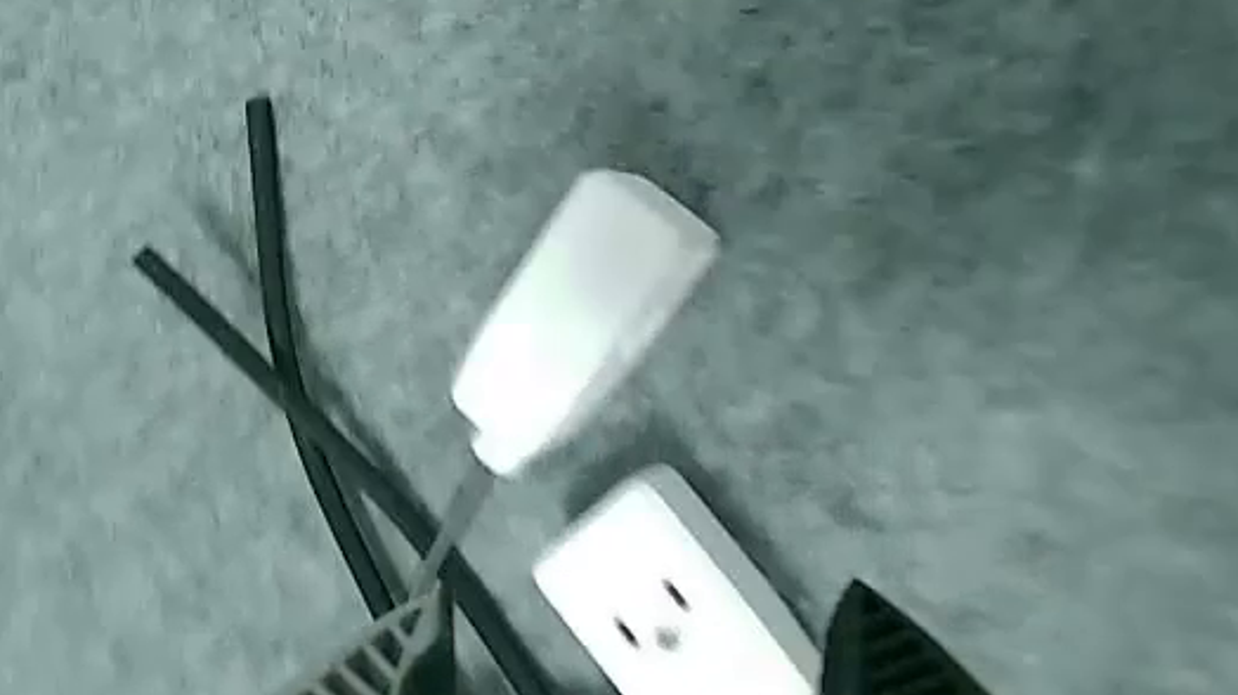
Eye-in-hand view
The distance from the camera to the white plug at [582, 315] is 0.19 m.
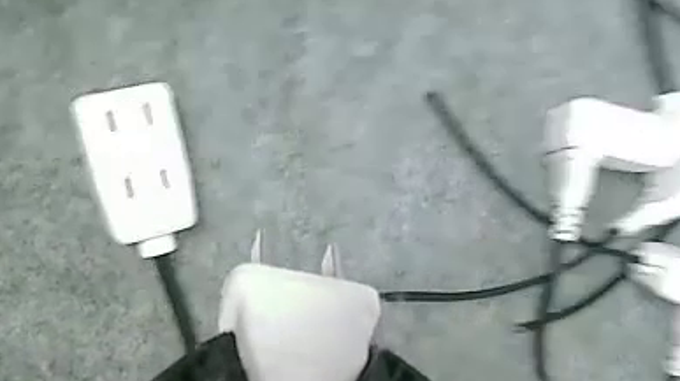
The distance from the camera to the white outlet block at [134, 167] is 0.26 m.
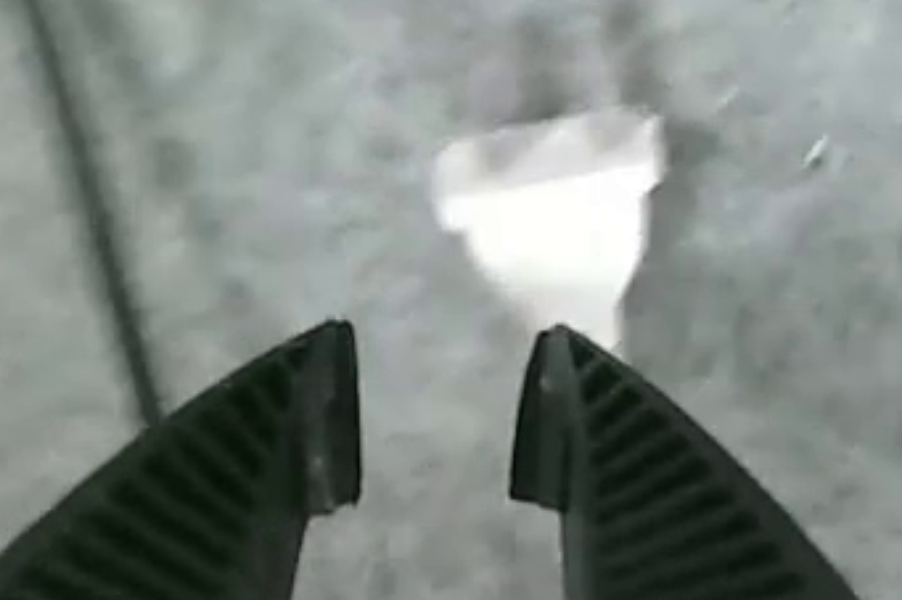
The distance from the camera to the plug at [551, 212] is 0.15 m.
